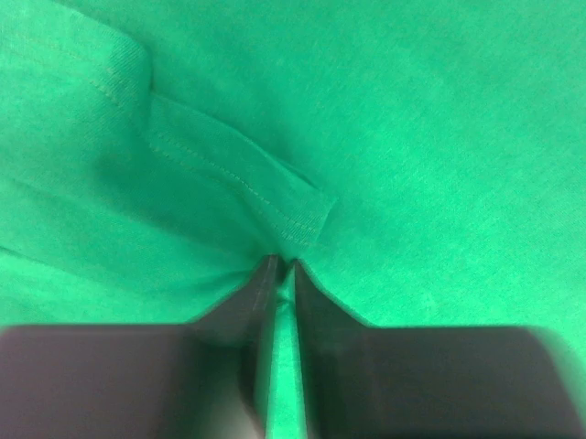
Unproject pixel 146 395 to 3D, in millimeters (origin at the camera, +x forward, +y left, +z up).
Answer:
(30, 12, -15)

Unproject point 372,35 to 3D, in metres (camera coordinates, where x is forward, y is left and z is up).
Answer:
(0.125, -0.030, 0.066)

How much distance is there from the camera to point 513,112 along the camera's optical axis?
13.3 centimetres

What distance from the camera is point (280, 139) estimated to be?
144 millimetres

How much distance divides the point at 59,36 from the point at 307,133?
0.096m

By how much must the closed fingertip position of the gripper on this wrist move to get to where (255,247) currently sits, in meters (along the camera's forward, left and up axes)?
(0.010, 0.012, 0.007)

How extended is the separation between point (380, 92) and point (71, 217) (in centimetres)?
13.6

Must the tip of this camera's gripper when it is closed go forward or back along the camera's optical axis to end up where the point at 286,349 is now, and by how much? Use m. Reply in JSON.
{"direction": "forward", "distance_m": 0.032}

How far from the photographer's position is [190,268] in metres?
0.163

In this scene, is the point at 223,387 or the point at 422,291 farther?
the point at 422,291

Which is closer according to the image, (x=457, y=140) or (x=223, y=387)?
(x=223, y=387)

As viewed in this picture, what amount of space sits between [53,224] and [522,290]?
21.4 cm

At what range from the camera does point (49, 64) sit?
0.128m

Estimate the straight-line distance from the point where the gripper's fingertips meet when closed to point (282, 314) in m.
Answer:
0.035

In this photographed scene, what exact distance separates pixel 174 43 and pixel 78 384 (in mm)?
129

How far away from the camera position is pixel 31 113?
13.2cm

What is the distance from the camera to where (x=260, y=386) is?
0.223 feet

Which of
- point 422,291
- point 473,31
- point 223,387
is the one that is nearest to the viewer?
point 223,387

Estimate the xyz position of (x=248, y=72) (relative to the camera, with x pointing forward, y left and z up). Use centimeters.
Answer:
(13.4, 1.4, 5.6)

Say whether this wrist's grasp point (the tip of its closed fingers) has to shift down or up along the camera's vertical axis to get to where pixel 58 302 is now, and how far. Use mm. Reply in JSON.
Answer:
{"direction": "down", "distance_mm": 21}

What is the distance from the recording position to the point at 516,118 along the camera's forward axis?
13.4cm

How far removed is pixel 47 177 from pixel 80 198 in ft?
0.047

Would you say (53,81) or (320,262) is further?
(320,262)

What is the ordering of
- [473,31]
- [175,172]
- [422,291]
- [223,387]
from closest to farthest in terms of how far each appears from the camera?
[223,387], [473,31], [175,172], [422,291]

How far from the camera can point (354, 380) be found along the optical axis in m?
0.032

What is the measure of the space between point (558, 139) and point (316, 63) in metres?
0.097

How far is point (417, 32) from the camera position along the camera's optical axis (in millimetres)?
124
